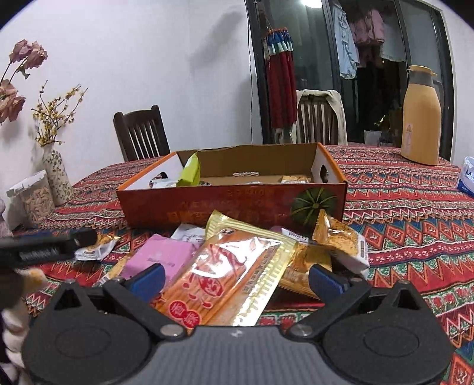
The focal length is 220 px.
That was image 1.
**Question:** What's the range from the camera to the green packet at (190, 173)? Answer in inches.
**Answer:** 13.0 inches

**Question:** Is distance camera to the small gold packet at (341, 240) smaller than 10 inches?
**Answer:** Yes

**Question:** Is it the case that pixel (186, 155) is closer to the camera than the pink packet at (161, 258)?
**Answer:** No

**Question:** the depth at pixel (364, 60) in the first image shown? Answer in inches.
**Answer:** 84.6 inches

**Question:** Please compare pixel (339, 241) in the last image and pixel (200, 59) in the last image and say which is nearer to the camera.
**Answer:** Pixel (339, 241) in the last image

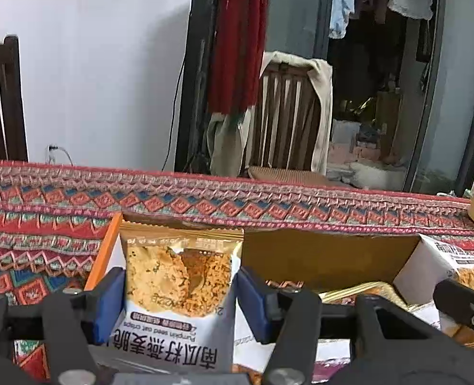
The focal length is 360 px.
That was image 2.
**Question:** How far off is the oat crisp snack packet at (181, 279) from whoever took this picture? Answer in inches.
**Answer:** 5.6 inches

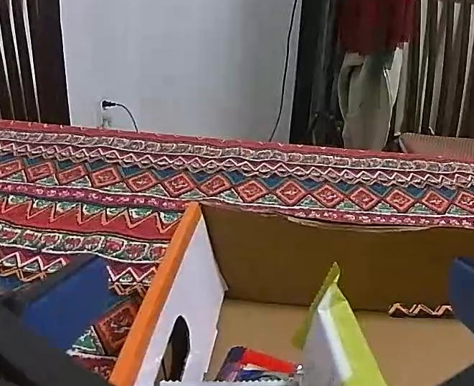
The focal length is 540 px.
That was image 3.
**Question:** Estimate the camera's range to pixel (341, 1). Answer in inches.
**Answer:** 55.9 inches

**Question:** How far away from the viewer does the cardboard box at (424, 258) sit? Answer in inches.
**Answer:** 12.7 inches

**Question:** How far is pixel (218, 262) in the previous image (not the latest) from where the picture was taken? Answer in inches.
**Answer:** 5.8 inches

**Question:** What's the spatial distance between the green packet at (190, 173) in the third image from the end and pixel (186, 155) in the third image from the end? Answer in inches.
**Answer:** 6.8 inches

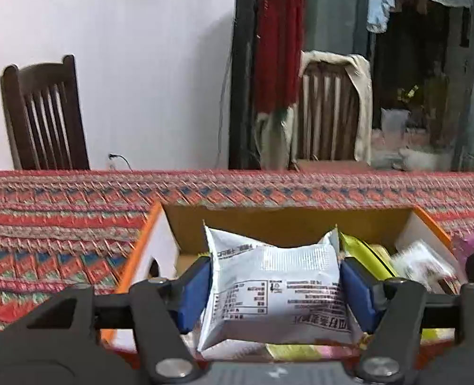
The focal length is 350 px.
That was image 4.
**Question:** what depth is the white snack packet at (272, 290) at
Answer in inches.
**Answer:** 5.4 inches

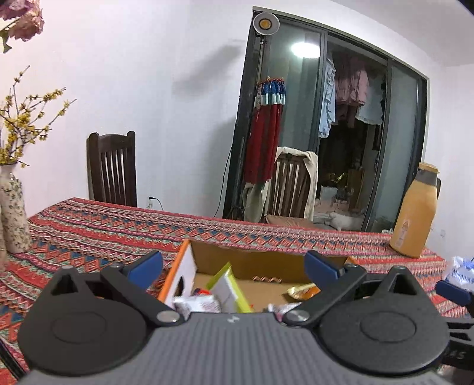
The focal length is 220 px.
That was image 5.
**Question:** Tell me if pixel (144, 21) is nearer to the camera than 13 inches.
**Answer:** No

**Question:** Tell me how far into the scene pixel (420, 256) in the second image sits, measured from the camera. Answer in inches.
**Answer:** 13.7 inches

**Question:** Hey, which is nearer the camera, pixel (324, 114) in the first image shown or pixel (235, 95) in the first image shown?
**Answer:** Pixel (324, 114) in the first image shown

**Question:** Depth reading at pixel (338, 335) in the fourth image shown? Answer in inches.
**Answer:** 5.0 inches

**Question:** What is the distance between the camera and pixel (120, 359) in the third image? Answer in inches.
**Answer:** 8.0 inches

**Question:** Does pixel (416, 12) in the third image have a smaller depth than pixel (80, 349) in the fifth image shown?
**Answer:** No

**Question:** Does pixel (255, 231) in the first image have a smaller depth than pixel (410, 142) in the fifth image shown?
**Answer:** Yes

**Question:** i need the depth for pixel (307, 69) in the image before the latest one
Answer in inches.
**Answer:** 60.5 inches

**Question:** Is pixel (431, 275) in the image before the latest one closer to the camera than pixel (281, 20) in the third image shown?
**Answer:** Yes

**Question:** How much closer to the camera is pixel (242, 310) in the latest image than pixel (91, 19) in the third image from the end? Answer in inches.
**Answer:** 44.4 inches

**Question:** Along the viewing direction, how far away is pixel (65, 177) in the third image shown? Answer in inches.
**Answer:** 19.7 inches

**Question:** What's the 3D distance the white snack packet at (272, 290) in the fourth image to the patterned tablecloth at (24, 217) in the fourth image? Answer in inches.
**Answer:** 20.0 inches

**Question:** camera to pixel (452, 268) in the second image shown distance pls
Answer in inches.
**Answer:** 11.9 inches

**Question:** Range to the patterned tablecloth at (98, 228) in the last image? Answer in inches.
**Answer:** 19.1 inches

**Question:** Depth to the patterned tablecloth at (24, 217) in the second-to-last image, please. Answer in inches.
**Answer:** 19.6 inches

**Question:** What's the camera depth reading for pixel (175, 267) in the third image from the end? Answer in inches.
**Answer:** 10.6 inches

